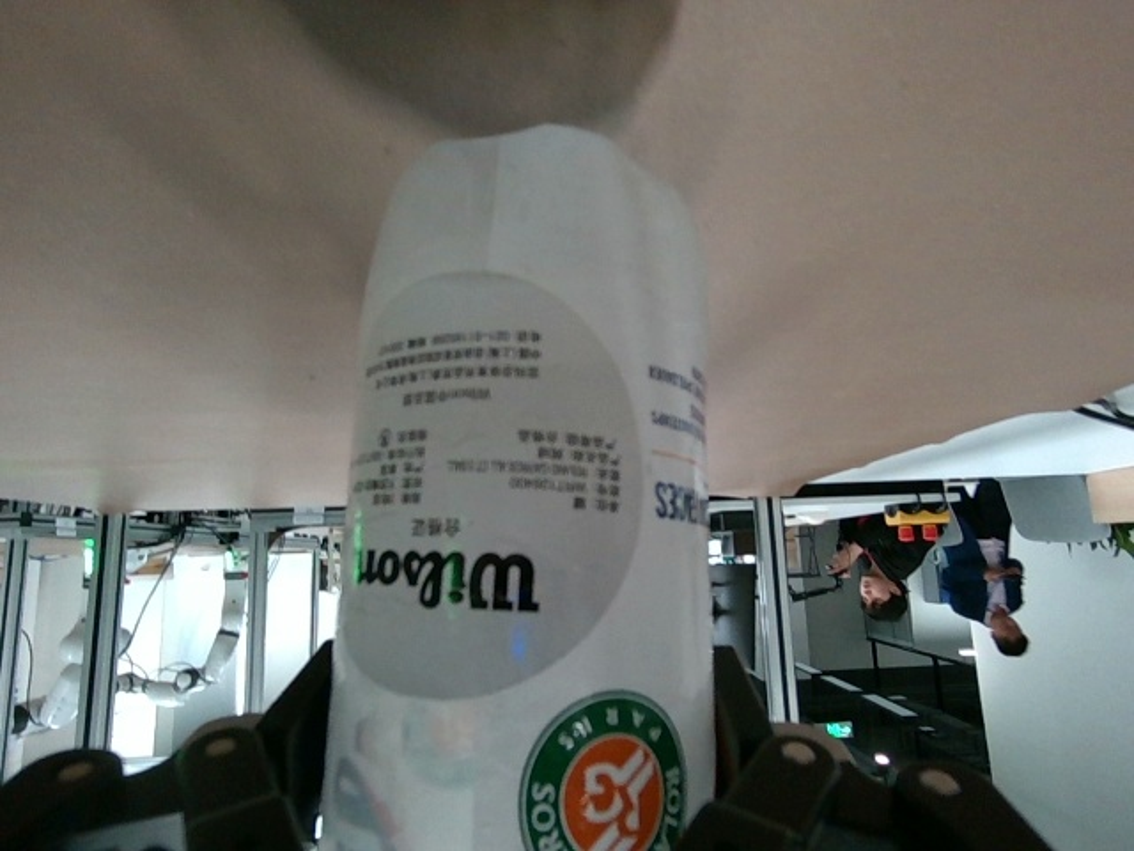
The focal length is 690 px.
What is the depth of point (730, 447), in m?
0.700
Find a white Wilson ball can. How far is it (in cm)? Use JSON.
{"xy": [521, 704], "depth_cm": 10.9}
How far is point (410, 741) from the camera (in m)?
0.110
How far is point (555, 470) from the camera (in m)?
0.117
